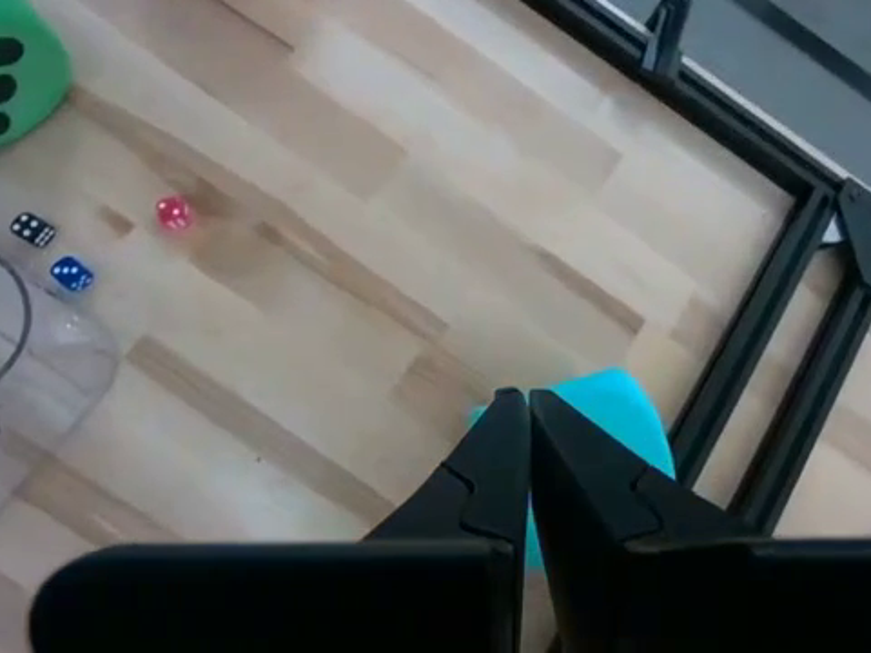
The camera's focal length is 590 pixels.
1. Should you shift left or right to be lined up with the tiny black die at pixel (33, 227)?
Left.
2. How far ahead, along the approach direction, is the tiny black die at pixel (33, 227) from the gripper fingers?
~21.8 centimetres.
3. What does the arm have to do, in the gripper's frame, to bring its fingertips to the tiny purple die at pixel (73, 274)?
Left 22.8 centimetres / down 2.8 centimetres / forward 20.5 centimetres.
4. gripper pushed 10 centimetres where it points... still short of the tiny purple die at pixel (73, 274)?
Yep.
